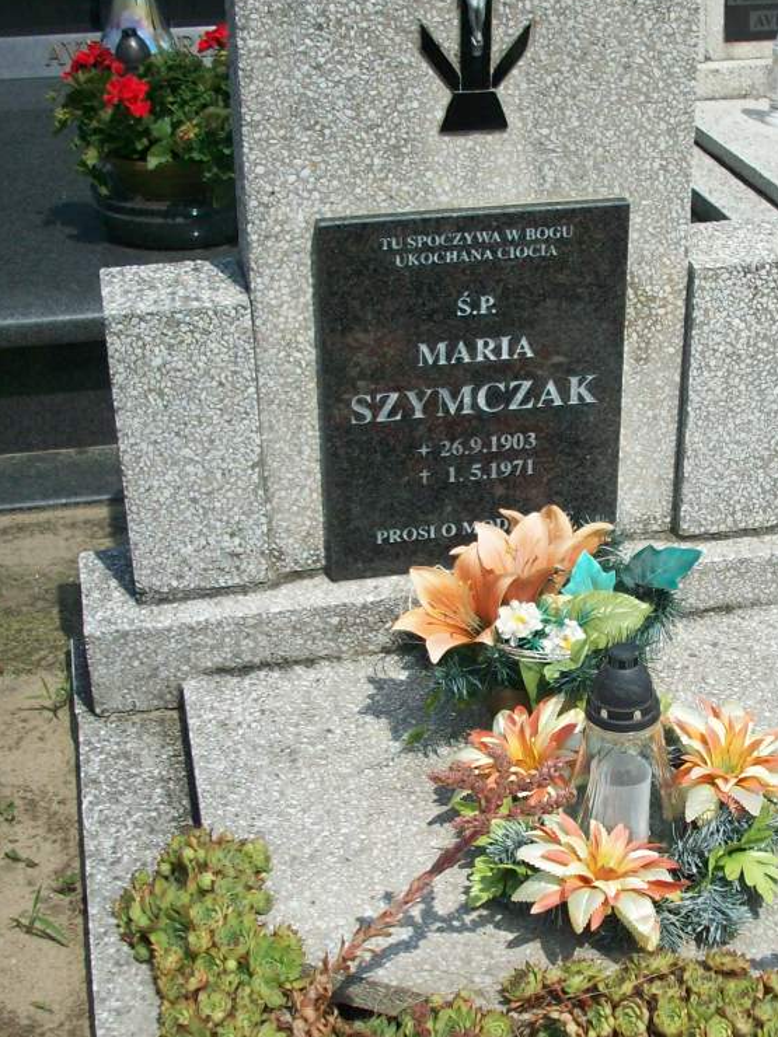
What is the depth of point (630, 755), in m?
2.04
